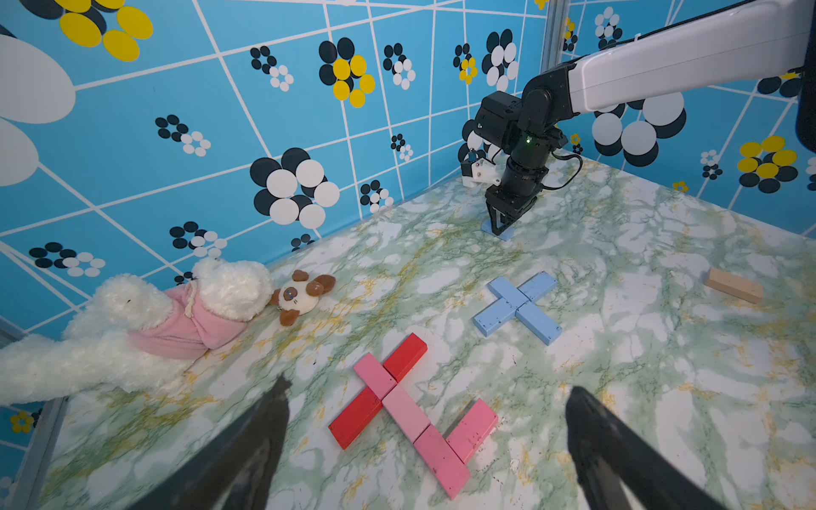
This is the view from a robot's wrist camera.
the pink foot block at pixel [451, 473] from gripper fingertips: 27.7 centimeters
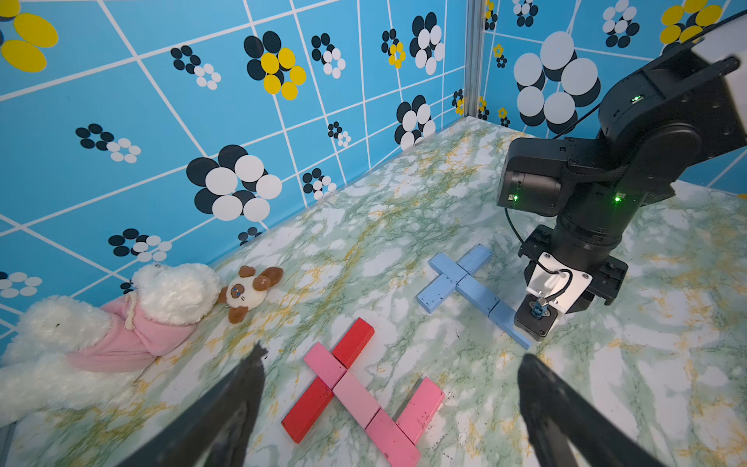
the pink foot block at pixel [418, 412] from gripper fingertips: 27.4 centimeters
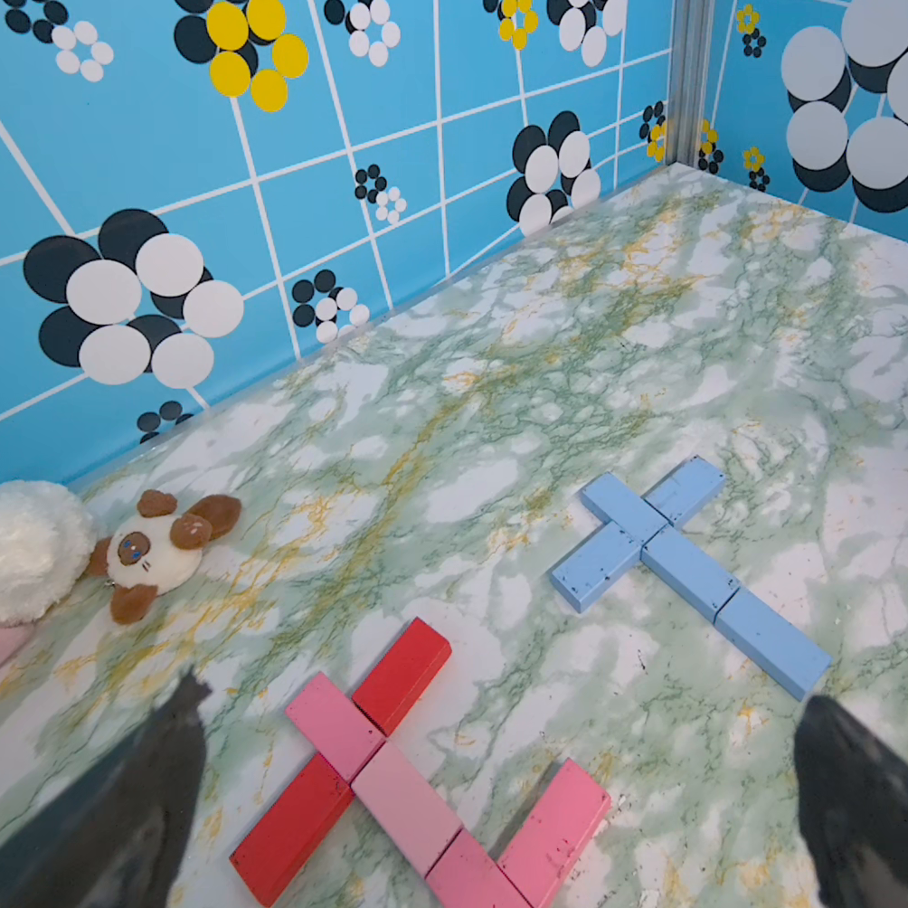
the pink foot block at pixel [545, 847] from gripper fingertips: 27.8 centimeters
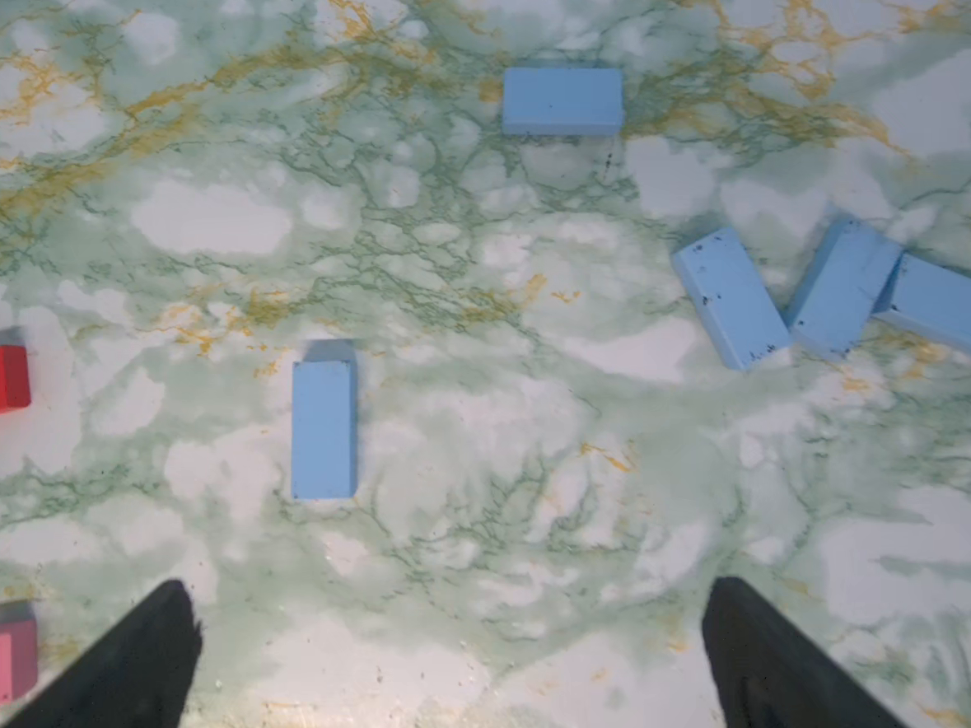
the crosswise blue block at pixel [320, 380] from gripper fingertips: 18.1 centimeters
